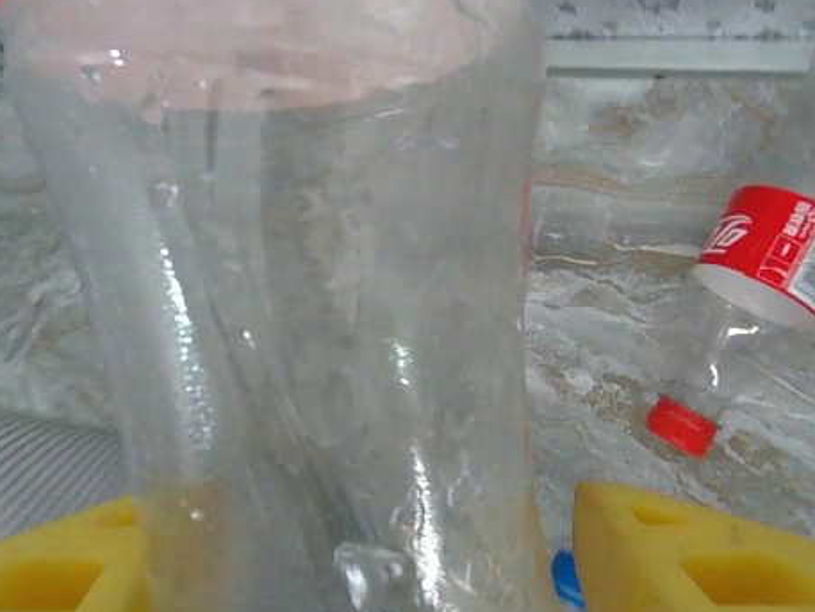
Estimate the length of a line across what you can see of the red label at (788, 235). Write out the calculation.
Physical size ≈ 4.4 cm
Edge pixels: (767, 282), (806, 196)
Apparent size = √((806 − 767)² + (282 − 196)²) = 94 px
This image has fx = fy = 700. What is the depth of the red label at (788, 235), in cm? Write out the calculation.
Depth = focal length × physical size / apparent size = 700 × 4.4 / 94 = 32.8 cm
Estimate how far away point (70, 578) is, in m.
0.07
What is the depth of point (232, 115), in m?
0.07
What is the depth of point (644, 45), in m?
0.44
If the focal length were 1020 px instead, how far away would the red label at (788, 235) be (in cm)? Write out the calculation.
Depth = focal length × physical size / apparent size = 1020 × 4.4 / 94 = 47.7 cm
